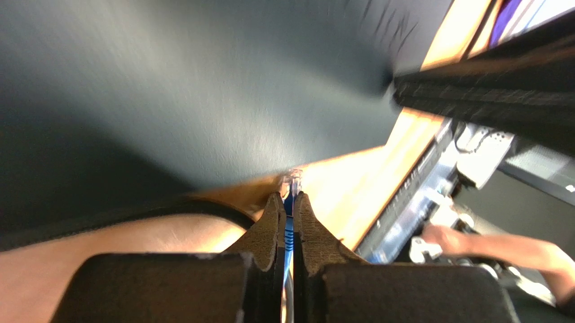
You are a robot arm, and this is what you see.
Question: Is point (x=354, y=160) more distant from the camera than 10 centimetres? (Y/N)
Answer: Y.

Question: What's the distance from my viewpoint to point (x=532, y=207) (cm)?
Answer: 327.4 centimetres.

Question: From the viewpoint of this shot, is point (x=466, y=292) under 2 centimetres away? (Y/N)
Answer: N.

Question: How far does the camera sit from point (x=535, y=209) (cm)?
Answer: 325.1 centimetres.

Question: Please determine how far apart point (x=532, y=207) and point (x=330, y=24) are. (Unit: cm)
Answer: 423.6 centimetres.

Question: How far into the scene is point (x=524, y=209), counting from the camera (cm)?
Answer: 329.4 centimetres.

